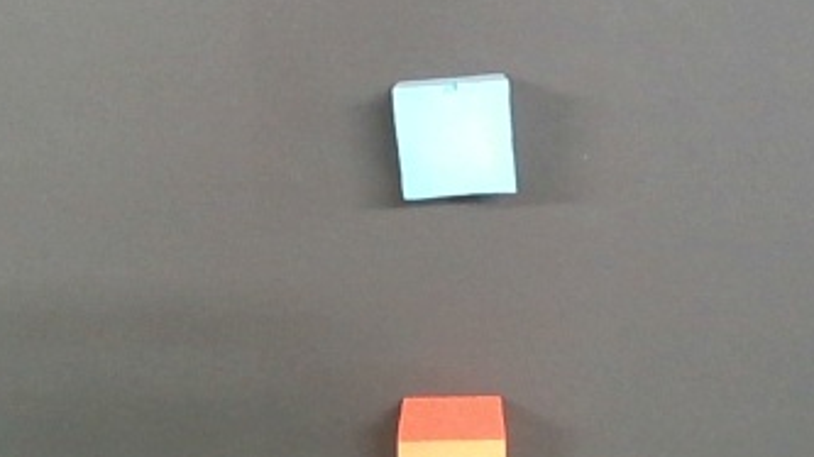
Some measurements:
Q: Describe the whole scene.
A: A light blue, square-faced block sits on a plain dark grey surface in the upper middle of the view. Below it, a block with a red-orange face and a lighter orange face is partly cut off by the bottom edge. The rest of the surface is empty apart from soft shadows around the blocks.
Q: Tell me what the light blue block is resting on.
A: a plain dark grey surface
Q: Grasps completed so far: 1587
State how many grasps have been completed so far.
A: 1587 grasps
Q: How wide must the gripper open to fit around the blue block seen at column 455, row 135, in cm? Leave out the unit.
A: 6.2
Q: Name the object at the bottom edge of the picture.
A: an orange-red block
